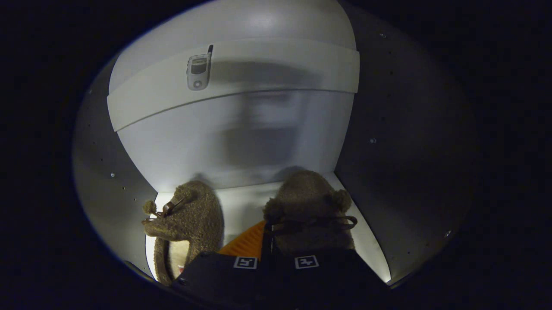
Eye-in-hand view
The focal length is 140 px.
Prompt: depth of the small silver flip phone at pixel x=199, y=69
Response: 8.5cm

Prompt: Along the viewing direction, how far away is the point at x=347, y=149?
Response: 18.7cm

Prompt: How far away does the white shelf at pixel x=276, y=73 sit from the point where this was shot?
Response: 10.7cm

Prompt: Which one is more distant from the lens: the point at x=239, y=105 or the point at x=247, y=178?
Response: the point at x=247, y=178

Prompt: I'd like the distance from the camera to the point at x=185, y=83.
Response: 9.0cm

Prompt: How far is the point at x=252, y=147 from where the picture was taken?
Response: 16.2cm

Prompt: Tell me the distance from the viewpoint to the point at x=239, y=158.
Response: 16.8cm

